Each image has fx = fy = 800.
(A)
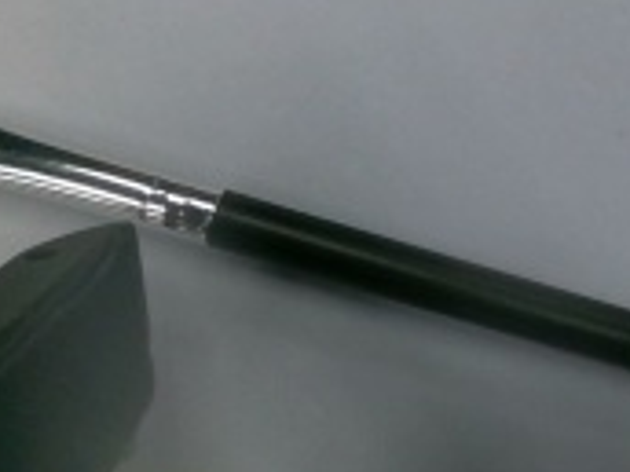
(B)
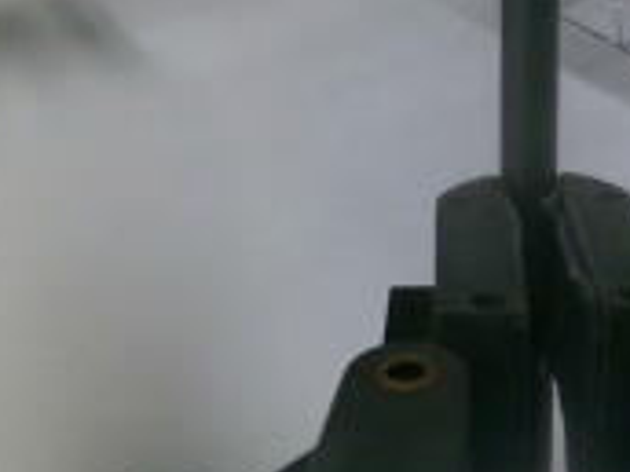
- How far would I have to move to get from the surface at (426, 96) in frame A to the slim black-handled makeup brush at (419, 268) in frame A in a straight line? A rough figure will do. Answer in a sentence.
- The distance is about 2 centimeters.
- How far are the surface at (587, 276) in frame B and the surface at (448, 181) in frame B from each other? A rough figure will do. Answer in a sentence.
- My estimate is 17 centimeters.
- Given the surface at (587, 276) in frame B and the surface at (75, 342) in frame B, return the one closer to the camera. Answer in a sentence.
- Pretty sure it's the surface at (587, 276) in frame B.
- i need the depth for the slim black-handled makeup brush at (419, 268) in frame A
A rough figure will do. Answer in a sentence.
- The camera is 10 centimeters from the slim black-handled makeup brush at (419, 268) in frame A.
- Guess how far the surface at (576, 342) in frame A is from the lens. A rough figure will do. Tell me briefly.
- 10 centimeters from the camera.
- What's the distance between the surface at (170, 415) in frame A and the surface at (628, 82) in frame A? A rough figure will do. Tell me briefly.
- Roughly 8 centimeters in a straight line.
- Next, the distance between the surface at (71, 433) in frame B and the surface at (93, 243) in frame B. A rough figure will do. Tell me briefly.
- About 8 centimeters apart.
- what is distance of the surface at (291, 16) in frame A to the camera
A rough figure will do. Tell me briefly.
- Around 11 centimeters.
